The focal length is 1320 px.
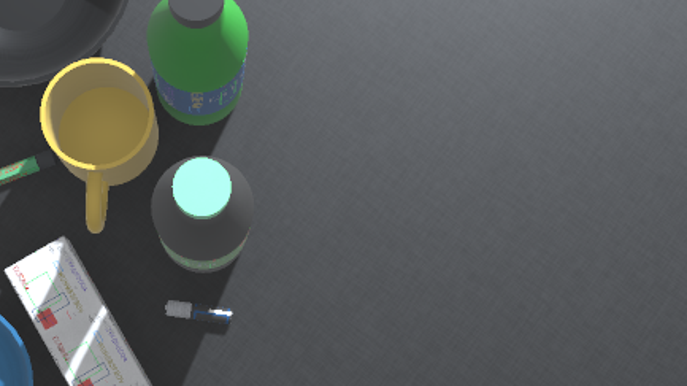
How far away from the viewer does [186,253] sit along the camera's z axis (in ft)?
2.47

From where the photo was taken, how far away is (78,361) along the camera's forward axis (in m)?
0.84

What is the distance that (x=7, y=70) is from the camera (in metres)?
0.87

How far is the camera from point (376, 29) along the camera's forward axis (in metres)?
0.93

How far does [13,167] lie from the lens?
0.88 m

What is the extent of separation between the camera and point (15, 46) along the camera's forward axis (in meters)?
0.89

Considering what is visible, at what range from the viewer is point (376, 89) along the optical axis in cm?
92.2

